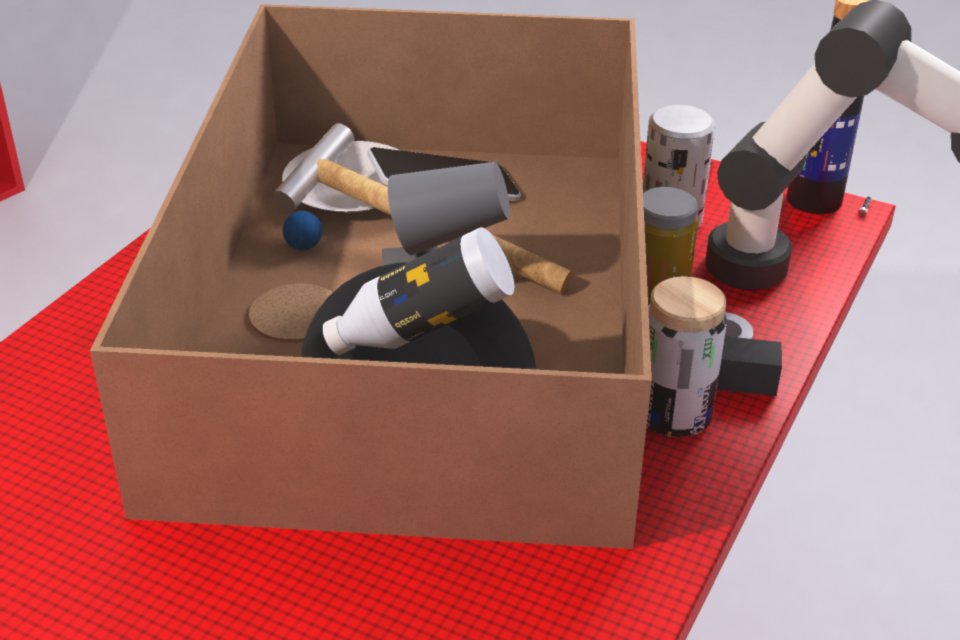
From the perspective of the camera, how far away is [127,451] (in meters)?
1.012

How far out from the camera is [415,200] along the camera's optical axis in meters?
1.205

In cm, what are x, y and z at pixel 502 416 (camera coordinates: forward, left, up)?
(96.3, -1.6, -7.0)

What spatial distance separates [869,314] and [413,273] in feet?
5.391

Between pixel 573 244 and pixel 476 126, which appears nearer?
pixel 573 244

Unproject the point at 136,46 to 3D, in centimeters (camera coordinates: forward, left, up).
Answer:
(338.7, 87.2, 69.4)

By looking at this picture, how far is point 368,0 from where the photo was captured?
11.893 ft

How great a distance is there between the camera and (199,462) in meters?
1.014

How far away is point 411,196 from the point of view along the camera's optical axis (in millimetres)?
1206

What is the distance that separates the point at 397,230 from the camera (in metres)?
1.210

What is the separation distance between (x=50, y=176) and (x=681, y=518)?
2.167 m

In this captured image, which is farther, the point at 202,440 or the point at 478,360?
the point at 478,360

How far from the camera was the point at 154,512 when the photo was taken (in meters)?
1.050

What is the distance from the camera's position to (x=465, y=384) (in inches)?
37.32

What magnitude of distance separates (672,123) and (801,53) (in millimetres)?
2205

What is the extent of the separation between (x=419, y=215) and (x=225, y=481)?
0.317 m

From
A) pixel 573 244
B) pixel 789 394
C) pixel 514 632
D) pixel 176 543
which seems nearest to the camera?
pixel 514 632
